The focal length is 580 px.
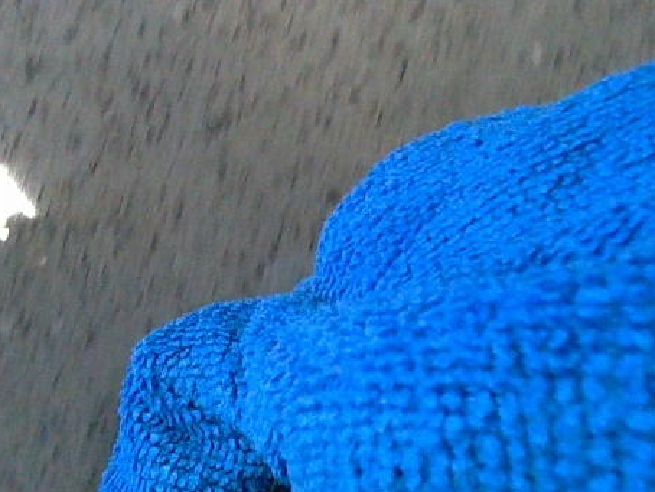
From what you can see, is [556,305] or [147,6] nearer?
[556,305]

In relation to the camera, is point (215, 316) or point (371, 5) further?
point (371, 5)

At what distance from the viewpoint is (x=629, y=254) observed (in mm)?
56

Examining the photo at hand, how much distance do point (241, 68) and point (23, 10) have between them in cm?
5.5

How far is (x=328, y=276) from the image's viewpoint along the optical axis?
0.09 m

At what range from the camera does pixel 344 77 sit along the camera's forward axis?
0.436ft

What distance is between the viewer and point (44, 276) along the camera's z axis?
13.4 cm

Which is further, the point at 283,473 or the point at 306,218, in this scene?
the point at 306,218

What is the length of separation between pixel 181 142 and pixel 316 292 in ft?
0.22

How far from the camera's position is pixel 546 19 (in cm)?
12.8

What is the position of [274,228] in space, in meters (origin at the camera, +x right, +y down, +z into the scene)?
(-0.012, -0.004, 0.134)

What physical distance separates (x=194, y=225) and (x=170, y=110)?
0.092ft

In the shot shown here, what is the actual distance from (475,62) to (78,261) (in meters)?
0.10

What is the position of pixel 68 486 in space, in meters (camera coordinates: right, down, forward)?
(-0.061, 0.057, 0.132)

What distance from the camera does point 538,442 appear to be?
0.05 meters

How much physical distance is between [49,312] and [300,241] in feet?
0.20

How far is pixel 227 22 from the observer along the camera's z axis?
13.4cm

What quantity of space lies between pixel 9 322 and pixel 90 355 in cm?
2.1

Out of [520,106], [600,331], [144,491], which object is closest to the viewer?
[600,331]

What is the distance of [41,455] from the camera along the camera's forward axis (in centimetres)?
13.2

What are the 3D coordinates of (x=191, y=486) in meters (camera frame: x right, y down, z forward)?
(-0.019, 0.033, 0.078)

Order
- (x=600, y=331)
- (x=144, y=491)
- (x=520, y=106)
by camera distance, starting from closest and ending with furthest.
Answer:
(x=600, y=331), (x=144, y=491), (x=520, y=106)

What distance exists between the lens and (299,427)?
0.06 metres
